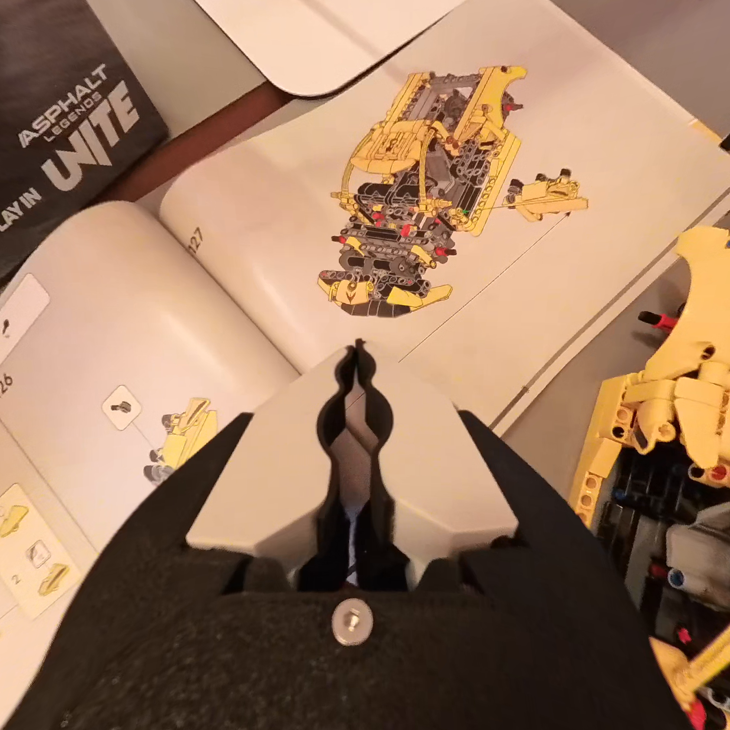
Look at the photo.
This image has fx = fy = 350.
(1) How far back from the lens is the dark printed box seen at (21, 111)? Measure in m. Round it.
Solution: 0.15 m or so.
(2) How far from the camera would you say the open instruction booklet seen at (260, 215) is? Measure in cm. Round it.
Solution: Around 16 cm.
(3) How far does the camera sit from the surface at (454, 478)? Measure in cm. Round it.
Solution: 8 cm.
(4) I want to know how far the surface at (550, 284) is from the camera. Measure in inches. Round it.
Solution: 7 in or so.
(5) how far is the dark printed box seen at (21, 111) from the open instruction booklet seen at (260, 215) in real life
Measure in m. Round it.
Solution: Best guess: 0.10 m.
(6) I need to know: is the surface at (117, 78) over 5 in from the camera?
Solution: Yep.
